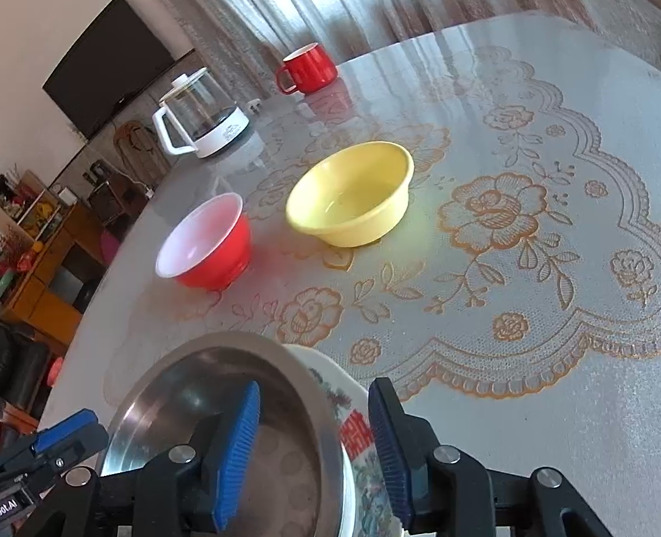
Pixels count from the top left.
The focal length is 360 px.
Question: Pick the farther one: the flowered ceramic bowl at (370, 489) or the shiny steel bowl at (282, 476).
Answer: The shiny steel bowl is deeper.

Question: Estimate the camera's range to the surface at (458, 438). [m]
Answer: Approximately 0.161 metres.

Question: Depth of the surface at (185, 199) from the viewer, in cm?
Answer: That's 58.7 centimetres.

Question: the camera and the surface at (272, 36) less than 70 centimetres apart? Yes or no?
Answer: no

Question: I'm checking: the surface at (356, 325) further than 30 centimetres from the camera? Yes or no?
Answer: no

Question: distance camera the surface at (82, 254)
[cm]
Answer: 248.5 centimetres, roughly.

